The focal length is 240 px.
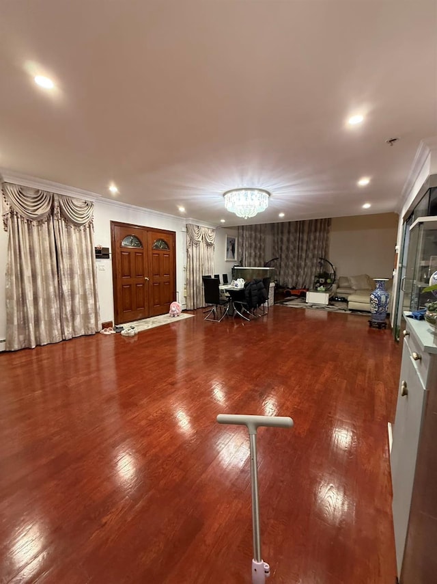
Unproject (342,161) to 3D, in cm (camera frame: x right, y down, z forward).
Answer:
(142, -149, 280)

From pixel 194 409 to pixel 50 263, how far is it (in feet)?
10.8

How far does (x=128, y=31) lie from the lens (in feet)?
4.06

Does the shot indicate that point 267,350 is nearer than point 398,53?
No

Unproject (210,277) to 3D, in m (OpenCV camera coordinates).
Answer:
(-0.22, -0.41, 6.78)

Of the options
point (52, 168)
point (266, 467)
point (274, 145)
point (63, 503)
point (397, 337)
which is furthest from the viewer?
point (397, 337)

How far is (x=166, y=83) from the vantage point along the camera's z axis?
161 cm

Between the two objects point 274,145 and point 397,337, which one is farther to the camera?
point 397,337

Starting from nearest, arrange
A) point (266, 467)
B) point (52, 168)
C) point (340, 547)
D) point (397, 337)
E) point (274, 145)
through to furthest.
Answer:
point (340, 547) → point (266, 467) → point (274, 145) → point (52, 168) → point (397, 337)

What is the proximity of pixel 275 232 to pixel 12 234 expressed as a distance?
9.06 m

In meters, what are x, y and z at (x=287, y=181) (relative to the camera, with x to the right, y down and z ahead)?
(0.99, -1.58, 3.50)

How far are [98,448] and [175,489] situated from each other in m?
0.70

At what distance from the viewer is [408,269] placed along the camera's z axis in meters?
3.49

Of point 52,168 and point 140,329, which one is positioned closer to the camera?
point 52,168

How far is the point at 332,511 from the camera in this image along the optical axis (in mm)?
1342

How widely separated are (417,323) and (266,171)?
257 cm

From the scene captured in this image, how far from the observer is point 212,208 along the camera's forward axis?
531 cm

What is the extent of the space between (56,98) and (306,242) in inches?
368

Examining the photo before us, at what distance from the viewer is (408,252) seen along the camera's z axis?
355 centimetres

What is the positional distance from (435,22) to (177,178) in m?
2.81

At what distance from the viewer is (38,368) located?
3.07 metres

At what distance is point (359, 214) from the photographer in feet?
18.9

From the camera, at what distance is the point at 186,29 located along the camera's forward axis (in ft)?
4.03
